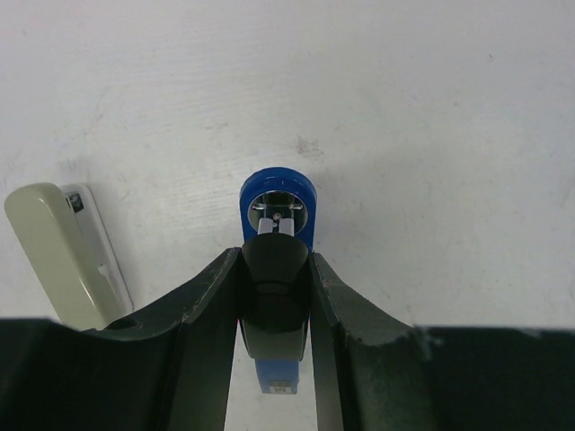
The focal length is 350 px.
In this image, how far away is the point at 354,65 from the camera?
9.54 inches

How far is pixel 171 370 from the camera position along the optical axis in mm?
63

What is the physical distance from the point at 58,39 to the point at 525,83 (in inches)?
12.83

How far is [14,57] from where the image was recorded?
24.5 centimetres

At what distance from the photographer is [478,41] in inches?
9.46

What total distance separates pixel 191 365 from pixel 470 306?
23.5cm

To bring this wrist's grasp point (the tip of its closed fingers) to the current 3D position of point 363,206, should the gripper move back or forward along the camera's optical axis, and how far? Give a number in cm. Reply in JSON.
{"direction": "forward", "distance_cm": 9.9}

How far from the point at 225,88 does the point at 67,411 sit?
0.234 m

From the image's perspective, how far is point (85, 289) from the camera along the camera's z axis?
21.4 centimetres

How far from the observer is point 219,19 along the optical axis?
0.792 feet

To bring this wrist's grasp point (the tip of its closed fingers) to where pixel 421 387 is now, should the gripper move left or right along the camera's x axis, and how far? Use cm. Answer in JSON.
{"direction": "right", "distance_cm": 1.8}

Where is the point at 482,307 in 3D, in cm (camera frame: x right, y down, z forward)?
(14.1, 6.3, 25.2)

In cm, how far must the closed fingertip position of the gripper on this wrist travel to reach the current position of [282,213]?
3.0

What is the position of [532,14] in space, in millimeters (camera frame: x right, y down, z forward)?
(168, -140, 239)

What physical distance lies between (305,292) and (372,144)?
0.487 feet

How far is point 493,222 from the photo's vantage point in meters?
0.248

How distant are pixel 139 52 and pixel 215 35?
5.4 cm

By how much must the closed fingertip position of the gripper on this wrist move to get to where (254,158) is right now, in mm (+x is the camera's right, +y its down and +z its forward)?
(-17, -60, 98)

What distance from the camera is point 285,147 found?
247mm

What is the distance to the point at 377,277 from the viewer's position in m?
0.252

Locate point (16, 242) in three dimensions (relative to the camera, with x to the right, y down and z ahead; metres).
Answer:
(-0.195, 0.017, 0.253)

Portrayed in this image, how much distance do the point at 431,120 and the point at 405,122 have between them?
18 millimetres
